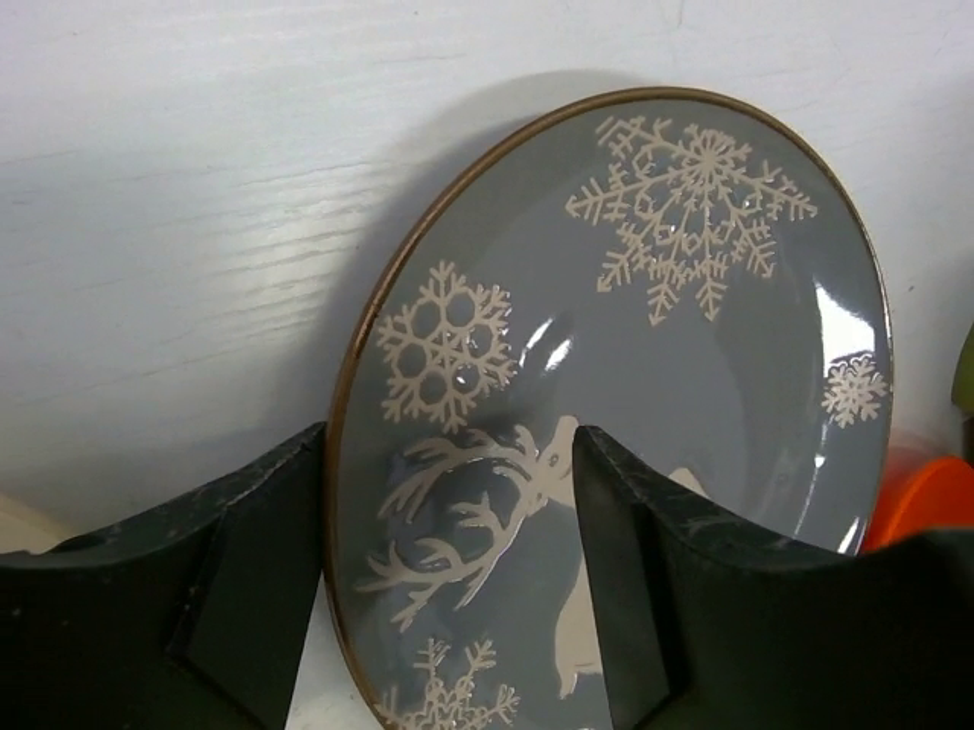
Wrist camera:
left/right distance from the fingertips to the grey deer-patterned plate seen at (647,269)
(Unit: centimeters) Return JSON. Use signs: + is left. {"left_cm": -5.6}
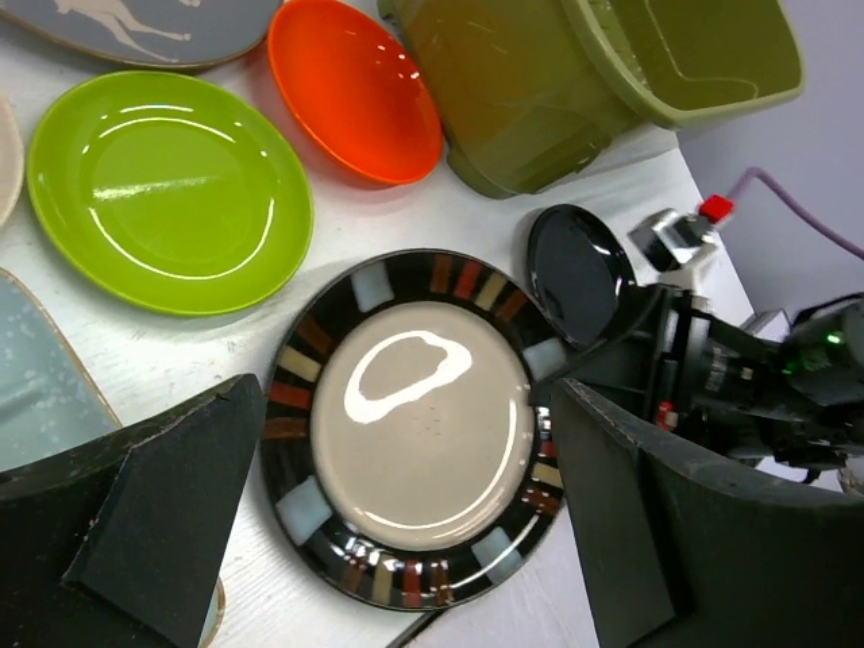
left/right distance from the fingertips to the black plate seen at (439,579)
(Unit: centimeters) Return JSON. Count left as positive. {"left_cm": -1.6}
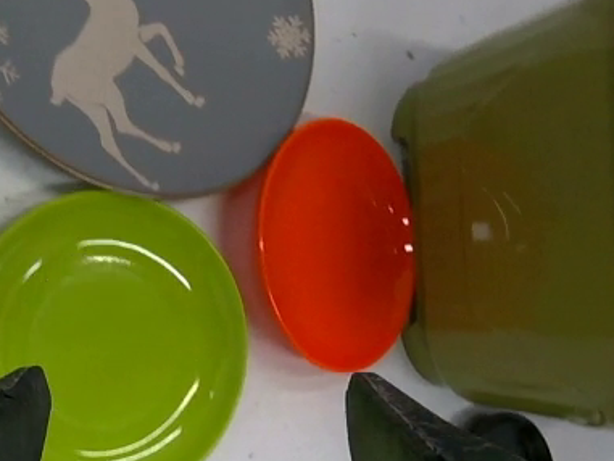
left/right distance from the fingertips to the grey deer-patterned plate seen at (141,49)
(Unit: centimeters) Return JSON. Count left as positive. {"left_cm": 3.6}
